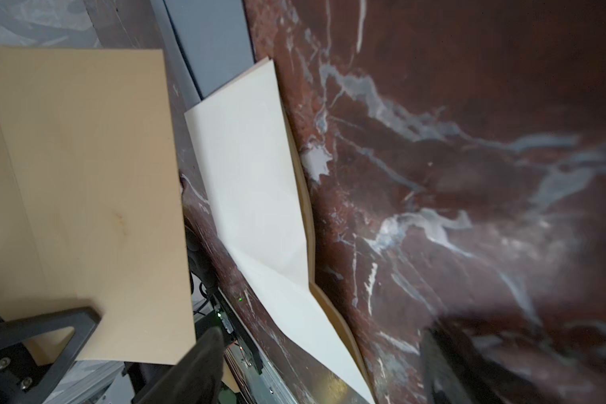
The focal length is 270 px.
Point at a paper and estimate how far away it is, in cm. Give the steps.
Pixel: (66, 227)
Opposite edges: (70, 50), (70, 308)
Size in the image = 308 - 50 = 258 px
True size ≈ 17.4 cm
Depth = focal length × true size / size in the image = 270 × 17.4 / 258 = 18.2 cm
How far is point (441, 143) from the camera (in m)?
0.066
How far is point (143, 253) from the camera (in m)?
0.192
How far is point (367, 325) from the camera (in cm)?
12.9
